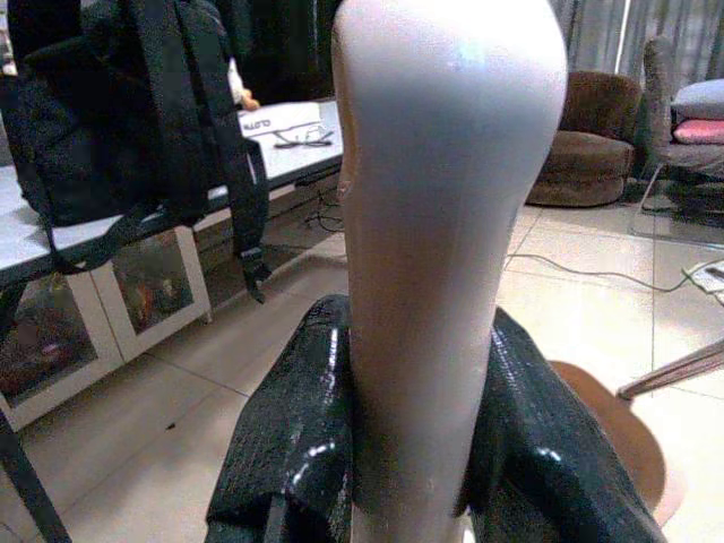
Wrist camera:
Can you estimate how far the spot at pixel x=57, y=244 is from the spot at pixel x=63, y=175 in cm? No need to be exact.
8

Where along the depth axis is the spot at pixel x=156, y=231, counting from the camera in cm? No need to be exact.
59

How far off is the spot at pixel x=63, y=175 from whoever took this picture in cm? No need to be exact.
54

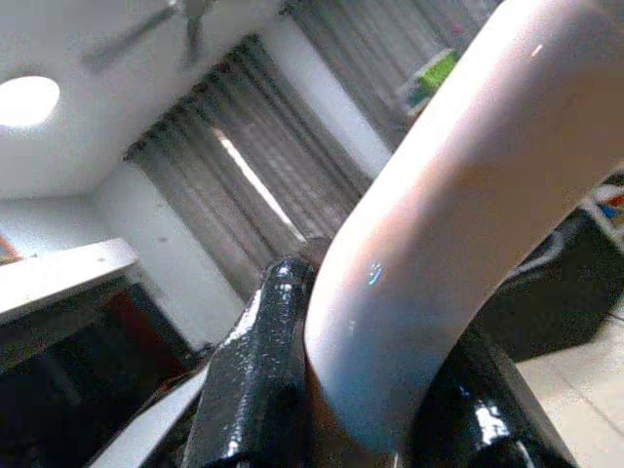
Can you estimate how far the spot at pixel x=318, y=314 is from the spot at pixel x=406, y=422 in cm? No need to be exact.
2

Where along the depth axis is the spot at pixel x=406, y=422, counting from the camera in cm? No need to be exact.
6

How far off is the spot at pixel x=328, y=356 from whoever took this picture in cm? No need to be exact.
6

